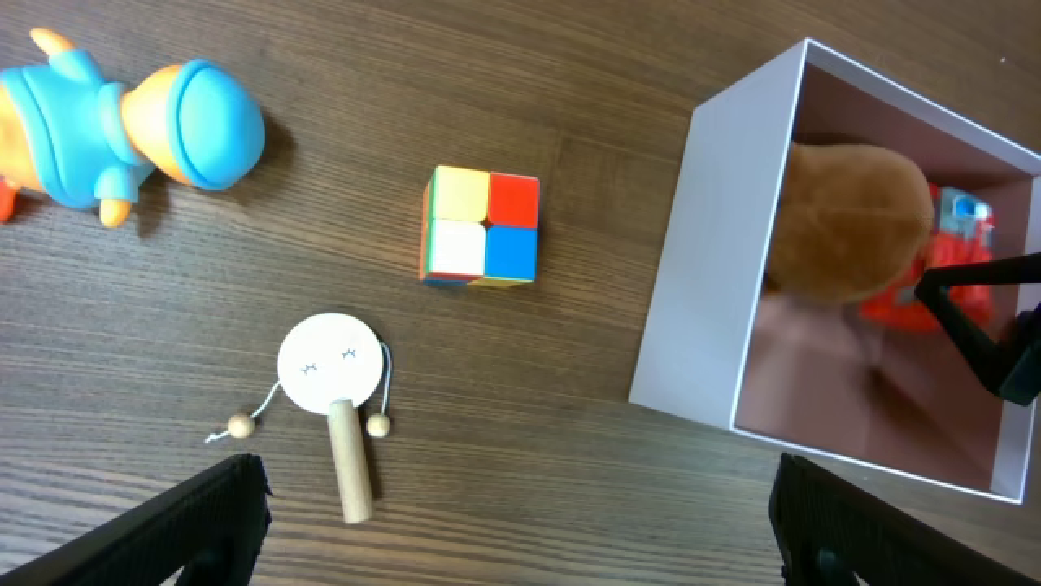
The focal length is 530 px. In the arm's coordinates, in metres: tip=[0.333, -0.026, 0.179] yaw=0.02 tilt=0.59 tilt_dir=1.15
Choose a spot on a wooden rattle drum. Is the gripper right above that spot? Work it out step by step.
Wooden rattle drum: pixel (334, 378)
Where the gripper would land: (418, 382)
Offset right in the image ≈ -0.043 m
Offset up in the image ≈ 0.004 m
Image right, in the arm's axes = (cos(yaw), sin(yaw)) = (cos(0.02), sin(0.02)) = (1.000, 0.020)
Image up, in the arm's axes = (-sin(yaw), cos(yaw)) = (-0.020, 1.000)
Move = offset right * image right + offset up * image up = -0.043 * (1.000, 0.020) + 0.004 * (-0.020, 1.000) = (-0.043, 0.003) m
Target = tip + move = (0.333, -0.026) + (-0.043, 0.003) = (0.290, -0.023) m
Distance to move = sqrt((-0.043)^2 + 0.003^2) = 0.043 m
Lined up (within 0.02 m)? 0.043 >= 0.02, so no
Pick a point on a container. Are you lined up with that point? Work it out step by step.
Container: pixel (692, 279)
Where the gripper would land: (418, 382)
Offset right in the image ≈ 0.141 m
Offset up in the image ≈ 0.056 m
Image right, in the arm's axes = (cos(yaw), sin(yaw)) = (cos(0.02), sin(0.02)) = (1.000, 0.020)
Image up, in the arm's axes = (-sin(yaw), cos(yaw)) = (-0.020, 1.000)
Move = offset right * image right + offset up * image up = 0.141 * (1.000, 0.020) + 0.056 * (-0.020, 1.000) = (0.140, 0.059) m
Target = tip + move = (0.333, -0.026) + (0.140, 0.059) = (0.473, 0.033) m
Distance to move = sqrt(0.140^2 + 0.059^2) = 0.152 m
Lined up (within 0.02 m)? 0.152 >= 0.02, so no
